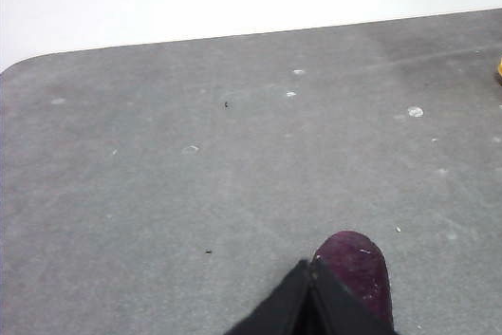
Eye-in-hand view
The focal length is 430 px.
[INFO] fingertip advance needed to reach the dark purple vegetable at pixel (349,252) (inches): 4
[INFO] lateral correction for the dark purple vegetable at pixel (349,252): right
